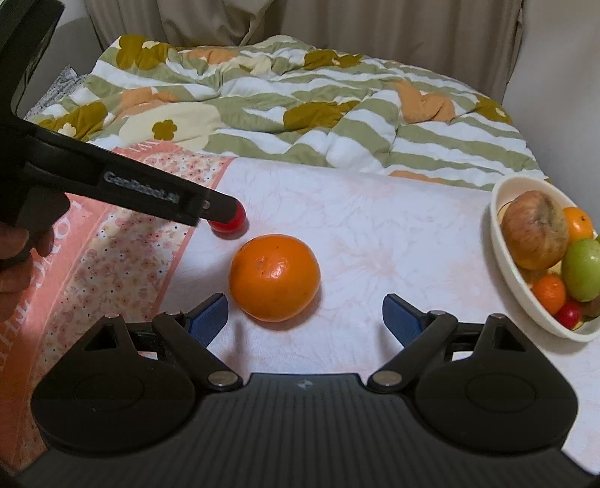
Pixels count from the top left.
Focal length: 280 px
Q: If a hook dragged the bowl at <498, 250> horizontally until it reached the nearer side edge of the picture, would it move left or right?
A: right
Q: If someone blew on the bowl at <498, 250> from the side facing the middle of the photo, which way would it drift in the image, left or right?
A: right
